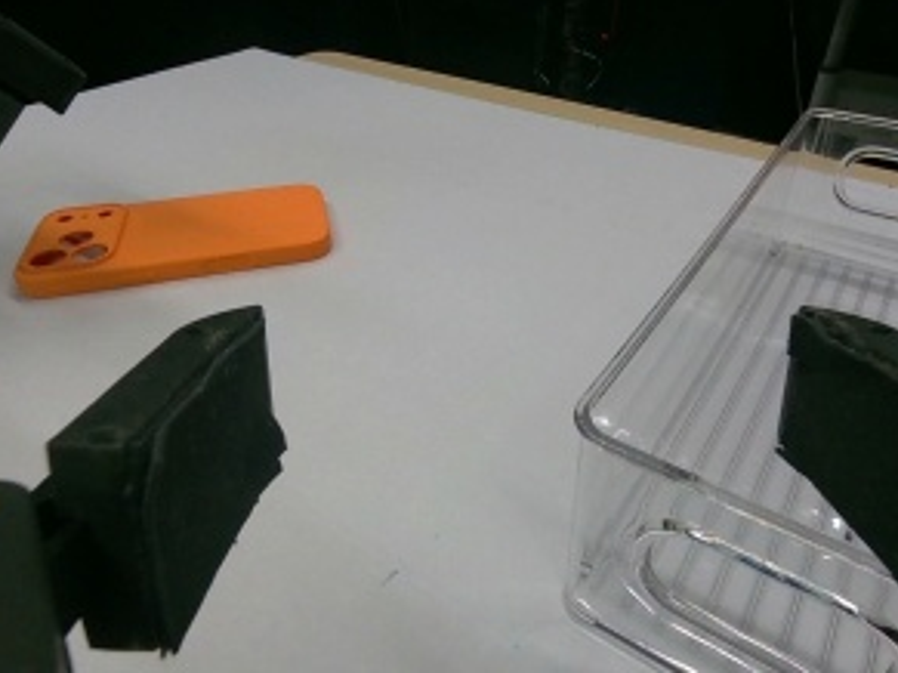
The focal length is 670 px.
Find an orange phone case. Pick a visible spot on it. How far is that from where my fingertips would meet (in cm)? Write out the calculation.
Where the fingertips would meet: at (523, 340), depth: about 11.2 cm
Orange phone case: at (103, 248), depth: about 33.6 cm
Forward = object depth - fingertip depth = 33.6 - 11.2 = 22.4 cm
Right of the fingertips: about -19.4 cm
Down from the fingertips: about -3.3 cm
Distance = sqrt(forward^2 + right^2 + down^2) = sqrt(22.4^2 + (-19.4)^2 + (-3.3)^2) = 29.8 cm
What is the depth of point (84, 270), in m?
0.320
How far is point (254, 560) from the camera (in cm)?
20.5
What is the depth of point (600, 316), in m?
0.308
